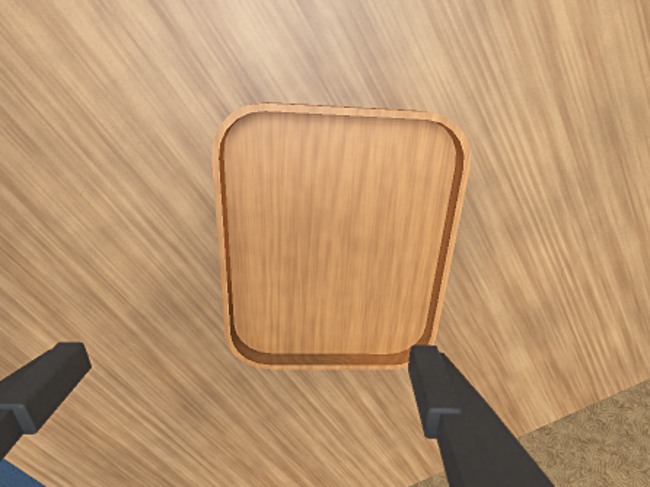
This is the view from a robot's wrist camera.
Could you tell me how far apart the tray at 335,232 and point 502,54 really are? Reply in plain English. The direct distance between the tray at 335,232 and point 502,54 works out to 143 millimeters.
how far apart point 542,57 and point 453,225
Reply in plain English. In the real scene, point 542,57 and point 453,225 are separated by 108 millimeters, point to point.
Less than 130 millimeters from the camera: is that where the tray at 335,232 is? no
